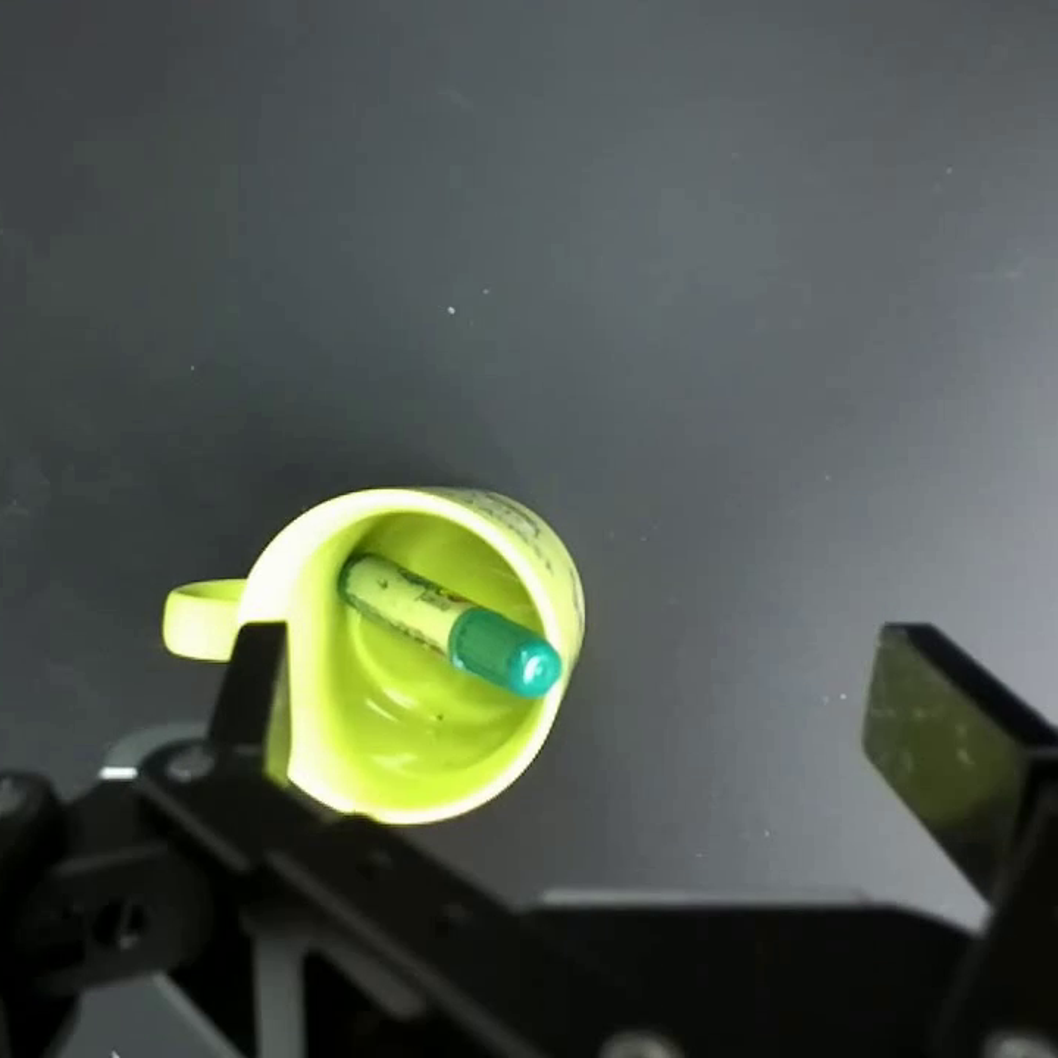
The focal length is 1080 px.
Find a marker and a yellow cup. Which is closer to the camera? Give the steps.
Marker: pixel (468, 634), depth ≈ 27.2 cm
Yellow cup: pixel (415, 736), depth ≈ 34.1 cm
Compare the depths: 27.2 < 34.1
Closer to the camera: marker
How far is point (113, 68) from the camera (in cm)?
38.8
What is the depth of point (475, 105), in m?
0.356
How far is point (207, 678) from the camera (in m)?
0.395
